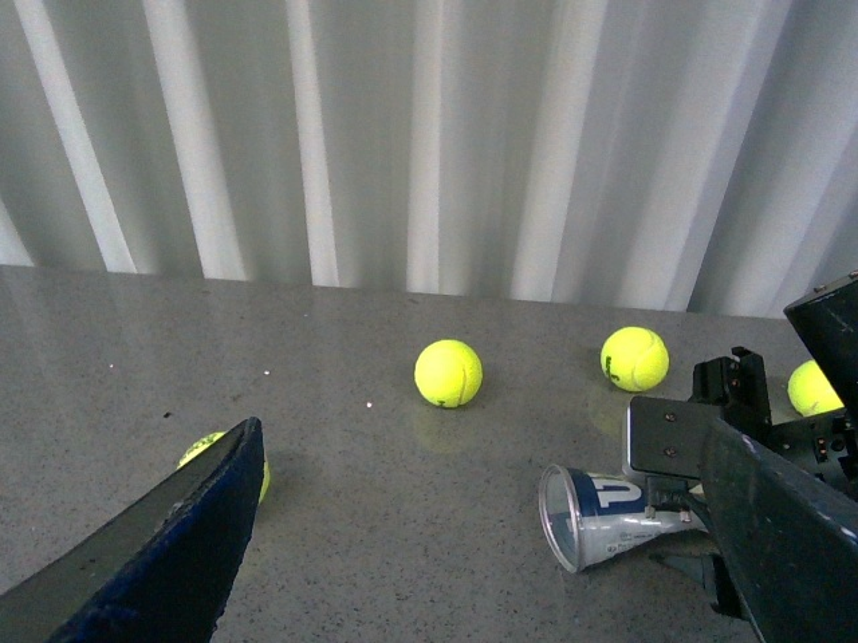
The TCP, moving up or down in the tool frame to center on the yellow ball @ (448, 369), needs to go 22.2 centimetres down.
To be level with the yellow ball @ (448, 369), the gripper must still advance 35.1 centimetres.
